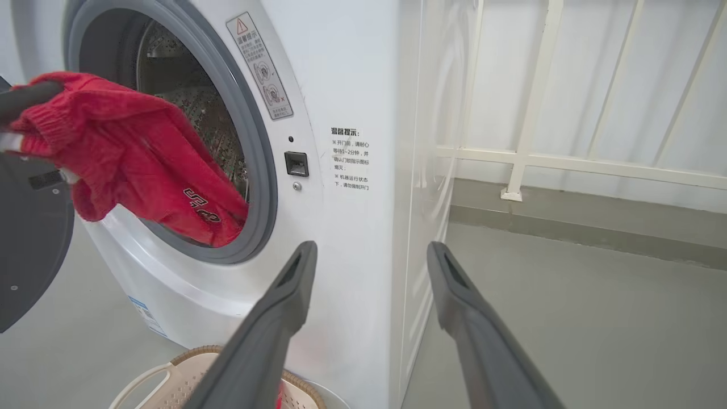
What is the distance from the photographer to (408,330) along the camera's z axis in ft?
1.382

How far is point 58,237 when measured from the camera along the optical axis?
16.75 inches

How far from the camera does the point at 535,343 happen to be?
640 millimetres

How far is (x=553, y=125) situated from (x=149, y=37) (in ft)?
4.112

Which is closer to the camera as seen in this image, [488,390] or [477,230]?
[488,390]

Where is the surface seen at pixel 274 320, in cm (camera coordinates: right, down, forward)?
(-2.4, 2.5, 7.7)

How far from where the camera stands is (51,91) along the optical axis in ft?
0.705

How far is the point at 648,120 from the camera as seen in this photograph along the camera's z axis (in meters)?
0.925

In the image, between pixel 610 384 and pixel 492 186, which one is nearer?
pixel 610 384

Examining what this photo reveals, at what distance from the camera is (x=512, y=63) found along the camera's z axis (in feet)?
3.348

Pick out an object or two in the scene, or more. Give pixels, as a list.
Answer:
- dark round door (34, 244)

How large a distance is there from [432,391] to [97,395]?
0.704 m

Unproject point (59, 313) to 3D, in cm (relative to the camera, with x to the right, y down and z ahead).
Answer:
(-87.9, 25.0, 77.6)

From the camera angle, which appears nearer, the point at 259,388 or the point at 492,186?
the point at 259,388

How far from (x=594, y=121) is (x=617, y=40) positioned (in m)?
0.264

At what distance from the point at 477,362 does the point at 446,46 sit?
0.332 meters

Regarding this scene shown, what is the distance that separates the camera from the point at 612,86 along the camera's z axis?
850mm

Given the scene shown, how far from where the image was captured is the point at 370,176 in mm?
220
